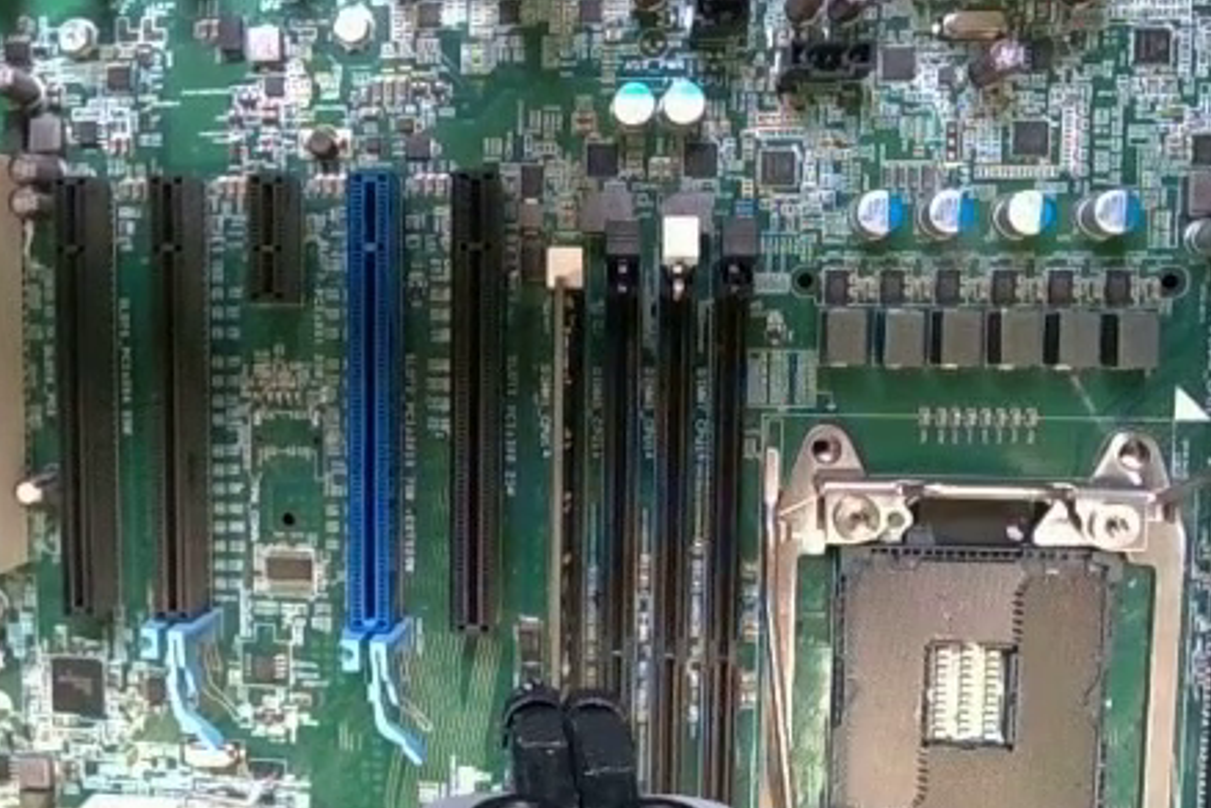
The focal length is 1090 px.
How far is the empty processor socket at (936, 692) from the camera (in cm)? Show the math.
Physical span ≈ 4.9 cm
Opposite edges: (837, 686), (1101, 702)
Span in pixels = √((1101 - 837)² + (702 - 686)²) = 264 px
Depth = focal length · physical span / span in pixels = 1090 · 4.9 / 264 = 20.2 cm
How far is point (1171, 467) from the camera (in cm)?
20.3
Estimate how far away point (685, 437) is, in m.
0.21
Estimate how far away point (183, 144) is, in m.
0.22
